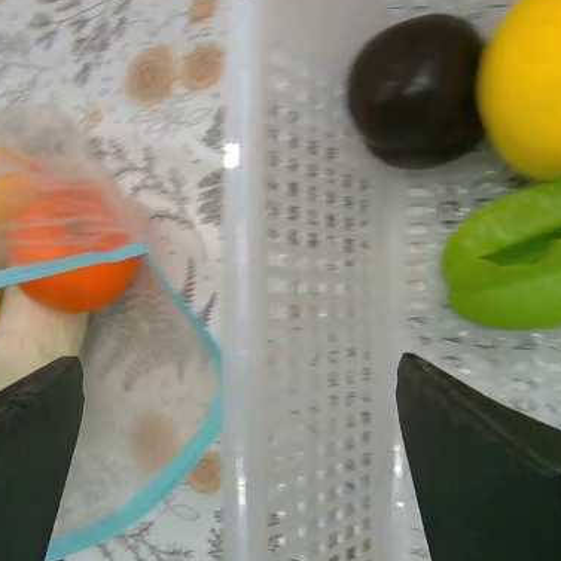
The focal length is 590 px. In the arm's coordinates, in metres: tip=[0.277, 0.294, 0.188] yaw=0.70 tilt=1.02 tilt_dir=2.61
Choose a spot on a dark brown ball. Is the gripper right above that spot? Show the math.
Dark brown ball: pixel (415, 87)
Where the gripper would land: (404, 353)
Error right in the picture ~ 0.023 m
Error up in the picture ~ 0.109 m
Picture right, in the arm's axes = (cos(yaw), sin(yaw)) = (cos(0.70), sin(0.70)) = (0.765, 0.644)
Picture up, in the arm's axes = (-sin(yaw), cos(yaw)) = (-0.644, 0.765)
Move = error right * picture right + error up * picture up = 0.023 * (0.765, 0.644) + 0.109 * (-0.644, 0.765) = (-0.053, 0.098) m
Target = tip + move = (0.277, 0.294) + (-0.053, 0.098) = (0.224, 0.392) m
Distance to move = sqrt((-0.053)**2 + 0.098**2) = 0.111 m
Lined up (within 0.02 m)? 0.111 >= 0.02, so no
